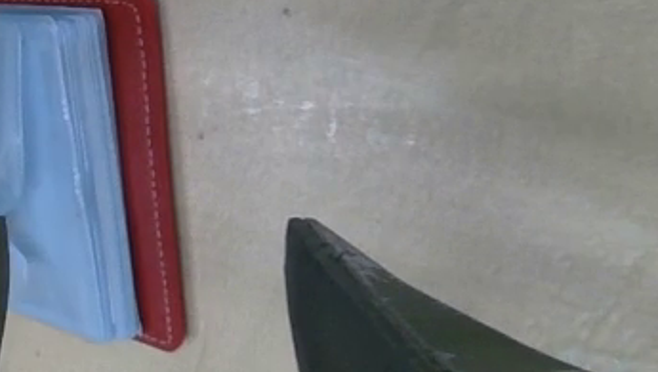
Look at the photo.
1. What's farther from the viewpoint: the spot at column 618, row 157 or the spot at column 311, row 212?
The spot at column 311, row 212.
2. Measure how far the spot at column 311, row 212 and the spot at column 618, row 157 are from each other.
Roughly 69 mm.
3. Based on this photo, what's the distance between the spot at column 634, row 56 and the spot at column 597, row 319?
Roughly 57 mm.
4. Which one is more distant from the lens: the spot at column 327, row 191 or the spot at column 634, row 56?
The spot at column 327, row 191.
